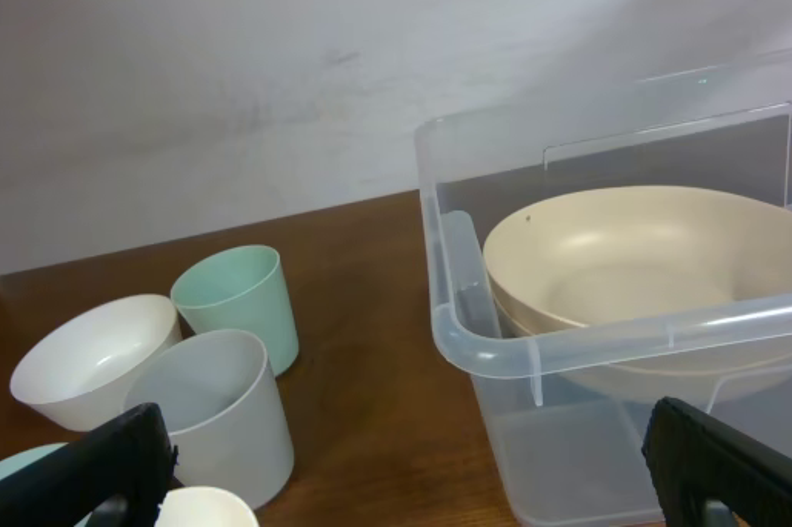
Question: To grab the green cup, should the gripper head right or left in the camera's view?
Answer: Left

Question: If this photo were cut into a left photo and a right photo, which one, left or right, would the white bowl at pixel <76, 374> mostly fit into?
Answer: Left

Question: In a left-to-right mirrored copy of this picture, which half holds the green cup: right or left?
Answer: Right

